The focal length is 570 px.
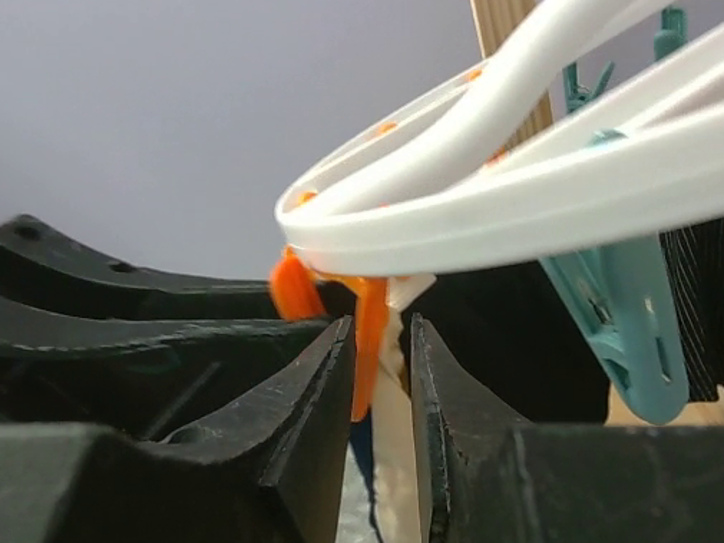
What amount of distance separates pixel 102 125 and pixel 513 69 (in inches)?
26.98

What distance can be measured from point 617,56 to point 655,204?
0.464m

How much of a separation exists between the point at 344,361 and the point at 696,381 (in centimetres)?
39.9

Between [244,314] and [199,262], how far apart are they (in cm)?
70.2

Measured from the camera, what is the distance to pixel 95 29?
65.3cm

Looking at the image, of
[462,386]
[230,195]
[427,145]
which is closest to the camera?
[462,386]

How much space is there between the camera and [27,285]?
0.179m

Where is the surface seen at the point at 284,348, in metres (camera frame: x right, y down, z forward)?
(-0.021, 0.021, 0.157)

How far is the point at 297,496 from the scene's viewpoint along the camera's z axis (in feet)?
0.288

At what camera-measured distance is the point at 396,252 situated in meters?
0.129

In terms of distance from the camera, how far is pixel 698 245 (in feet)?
1.266

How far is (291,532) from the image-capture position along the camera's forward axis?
8.5 centimetres

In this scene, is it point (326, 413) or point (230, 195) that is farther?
point (230, 195)

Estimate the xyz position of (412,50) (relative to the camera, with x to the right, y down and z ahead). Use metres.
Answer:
(0.050, -0.220, 0.556)

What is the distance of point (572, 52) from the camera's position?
0.613 feet

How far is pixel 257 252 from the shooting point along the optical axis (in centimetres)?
79.7

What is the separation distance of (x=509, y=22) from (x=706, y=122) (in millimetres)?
386

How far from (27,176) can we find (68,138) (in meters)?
0.122

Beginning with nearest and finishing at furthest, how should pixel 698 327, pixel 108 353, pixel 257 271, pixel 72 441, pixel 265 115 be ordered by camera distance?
pixel 72 441, pixel 108 353, pixel 698 327, pixel 265 115, pixel 257 271

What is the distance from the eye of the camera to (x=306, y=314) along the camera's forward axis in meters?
0.165

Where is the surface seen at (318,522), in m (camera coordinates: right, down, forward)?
(-0.008, 0.047, 0.108)

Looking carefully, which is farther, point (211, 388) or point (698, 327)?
point (698, 327)

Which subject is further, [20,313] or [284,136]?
[284,136]
